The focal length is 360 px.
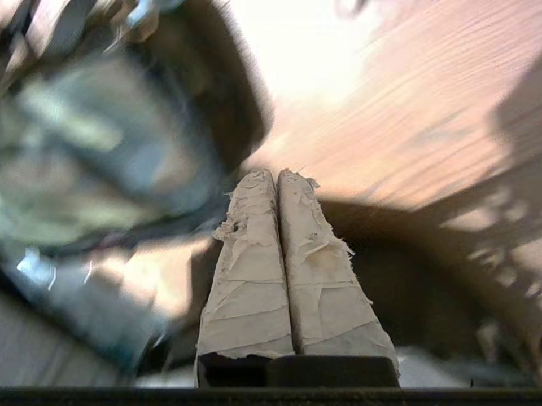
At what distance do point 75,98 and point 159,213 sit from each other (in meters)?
0.144

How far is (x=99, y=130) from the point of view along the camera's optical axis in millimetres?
310

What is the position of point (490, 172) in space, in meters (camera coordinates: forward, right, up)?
(0.511, 0.294, 0.041)

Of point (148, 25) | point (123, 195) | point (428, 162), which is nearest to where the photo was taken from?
point (148, 25)

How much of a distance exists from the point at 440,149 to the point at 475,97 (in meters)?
0.074

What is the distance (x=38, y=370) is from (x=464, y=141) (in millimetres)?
818

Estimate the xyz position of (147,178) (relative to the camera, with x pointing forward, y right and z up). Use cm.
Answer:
(35.2, -12.2, 2.4)

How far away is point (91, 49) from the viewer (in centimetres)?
27.1

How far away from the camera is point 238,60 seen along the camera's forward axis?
436mm

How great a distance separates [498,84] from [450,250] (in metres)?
0.275

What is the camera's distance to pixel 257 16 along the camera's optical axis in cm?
40.4

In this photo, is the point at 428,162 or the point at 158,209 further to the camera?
the point at 428,162

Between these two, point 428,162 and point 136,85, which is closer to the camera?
point 136,85

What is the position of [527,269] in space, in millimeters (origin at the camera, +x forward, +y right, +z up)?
(623, 417, -108)

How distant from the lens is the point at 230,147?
38.3cm

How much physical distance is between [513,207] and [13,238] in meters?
0.668

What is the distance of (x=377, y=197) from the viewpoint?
55.2 cm

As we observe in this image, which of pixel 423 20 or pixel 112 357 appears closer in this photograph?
pixel 423 20

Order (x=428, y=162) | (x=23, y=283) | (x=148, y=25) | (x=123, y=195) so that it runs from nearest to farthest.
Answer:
1. (x=148, y=25)
2. (x=123, y=195)
3. (x=428, y=162)
4. (x=23, y=283)

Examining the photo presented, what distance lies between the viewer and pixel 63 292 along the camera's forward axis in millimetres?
711

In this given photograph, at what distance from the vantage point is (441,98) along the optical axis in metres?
0.450

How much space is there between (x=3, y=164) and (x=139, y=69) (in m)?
0.176

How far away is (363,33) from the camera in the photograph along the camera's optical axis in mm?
408
